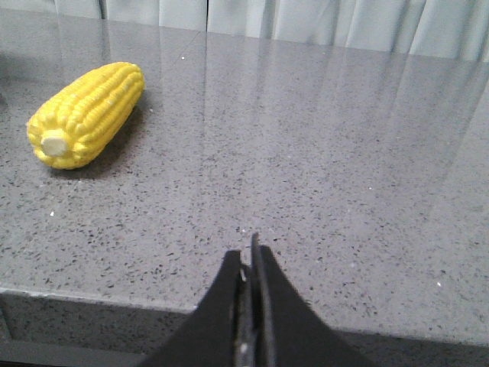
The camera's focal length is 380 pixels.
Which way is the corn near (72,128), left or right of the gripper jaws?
left
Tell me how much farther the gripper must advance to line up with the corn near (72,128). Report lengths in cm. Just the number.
14.4
